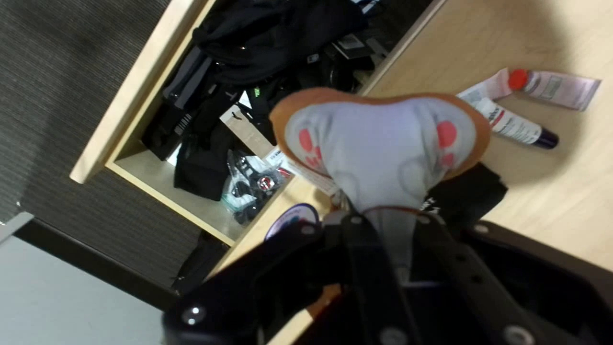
Prompt: Tell me how far into the scene the table near (540,205) sits, measured from the camera. Report lengths in millimetres.
Response: Approximately 363 mm.

Prompt: Which is nearer to the camera, would you say: point (28,199) or the open drawer near (129,96)?
Response: The open drawer near (129,96).

Prompt: From the camera's point of view, which is nearer: the rounded orange-and-white plush toy near (379,149) or point (57,193)?
Response: The rounded orange-and-white plush toy near (379,149).

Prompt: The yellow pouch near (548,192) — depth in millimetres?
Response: Not in this picture.

Prompt: Tell me the distance from the viewpoint to point (58,291). Report lengths in millimetres.
Response: Approximately 1155 mm.

